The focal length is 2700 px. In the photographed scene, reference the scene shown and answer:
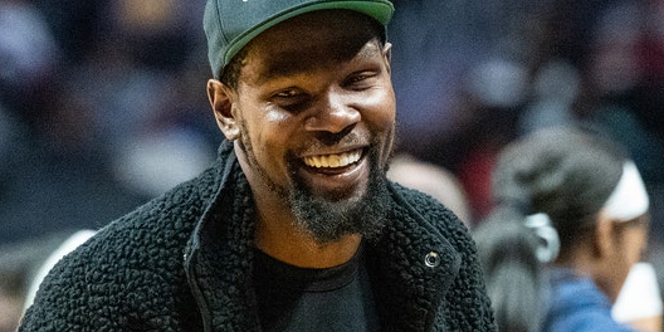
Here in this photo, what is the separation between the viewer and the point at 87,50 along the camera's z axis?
18.4 meters

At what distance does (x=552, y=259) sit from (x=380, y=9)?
274cm

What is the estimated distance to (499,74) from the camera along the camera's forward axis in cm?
1755

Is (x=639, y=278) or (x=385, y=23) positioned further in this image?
(x=639, y=278)

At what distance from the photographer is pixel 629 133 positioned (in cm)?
1668

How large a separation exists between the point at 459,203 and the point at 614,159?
6.41 ft

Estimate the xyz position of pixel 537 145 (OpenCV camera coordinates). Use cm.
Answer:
(58, -6, 765)

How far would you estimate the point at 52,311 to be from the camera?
4547 millimetres

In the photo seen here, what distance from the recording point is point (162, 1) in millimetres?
18579

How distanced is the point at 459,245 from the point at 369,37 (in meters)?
0.76

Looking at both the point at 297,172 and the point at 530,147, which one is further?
the point at 530,147

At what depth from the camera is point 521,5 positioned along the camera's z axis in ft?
59.6

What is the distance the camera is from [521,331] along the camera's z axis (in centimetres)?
691

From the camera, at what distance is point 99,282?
4.57 m

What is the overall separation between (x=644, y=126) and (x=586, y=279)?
10.0 metres

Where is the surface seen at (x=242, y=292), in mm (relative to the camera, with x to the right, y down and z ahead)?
(-158, 222, 4740)

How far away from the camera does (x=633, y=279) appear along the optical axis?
26.3 ft

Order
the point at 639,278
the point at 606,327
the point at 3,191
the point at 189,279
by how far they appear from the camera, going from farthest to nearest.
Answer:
the point at 3,191, the point at 639,278, the point at 606,327, the point at 189,279

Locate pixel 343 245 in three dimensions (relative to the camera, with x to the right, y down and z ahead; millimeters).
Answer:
(22, 147, 4989)

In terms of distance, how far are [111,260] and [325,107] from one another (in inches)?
17.7

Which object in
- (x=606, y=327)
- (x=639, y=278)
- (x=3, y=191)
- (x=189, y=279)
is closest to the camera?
(x=189, y=279)

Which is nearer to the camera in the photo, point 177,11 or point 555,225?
point 555,225

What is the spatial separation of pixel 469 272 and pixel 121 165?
12043 mm
